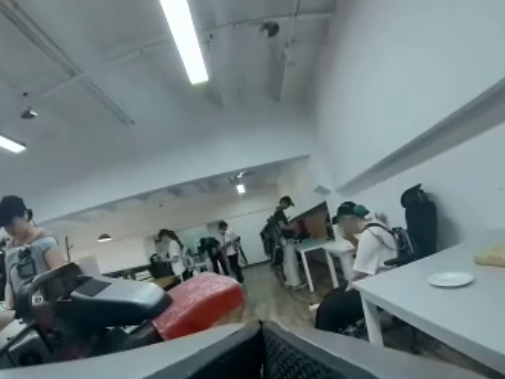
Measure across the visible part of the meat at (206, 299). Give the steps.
Physical size ≈ 5.9 cm
Edges: (154, 326), (238, 284)
Apparent size = √((238 - 154)² + (326 - 284)²) = 94 px
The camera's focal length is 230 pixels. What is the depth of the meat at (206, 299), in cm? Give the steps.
Distance from the camera = focal length · physical size / apparent size = 230 · 5.9 / 94 = 14.4 cm
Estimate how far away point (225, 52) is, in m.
2.363
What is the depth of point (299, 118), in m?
3.451
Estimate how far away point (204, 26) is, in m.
1.804
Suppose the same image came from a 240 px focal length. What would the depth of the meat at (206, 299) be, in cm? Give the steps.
Distance from the camera = focal length · physical size / apparent size = 240 · 5.9 / 94 = 15.1 cm
